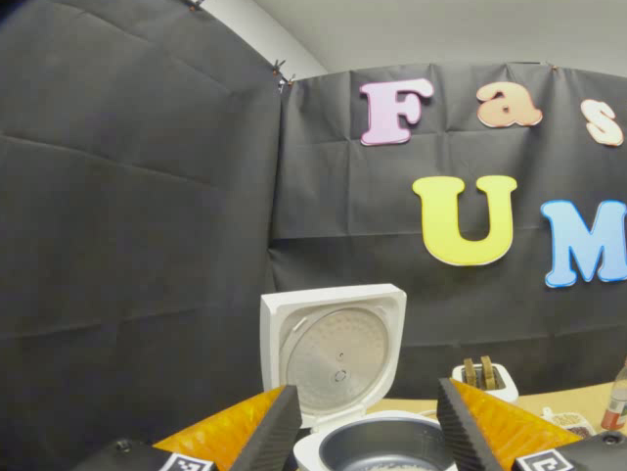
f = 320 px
What's the range from the camera to point x=263, y=164?
1202 mm.

Would you say point x=240, y=144 sits under 800 mm away from the camera?
No.

Let me know the depth of point x=240, y=180.
1077 mm.

Depth-wise, point x=431, y=468 or point x=193, y=265: which comes first?
Point x=431, y=468.

What's the distance from my viewpoint to point x=228, y=86?
1040 mm.

Need depth of point x=598, y=168 from the camera.
738 mm.

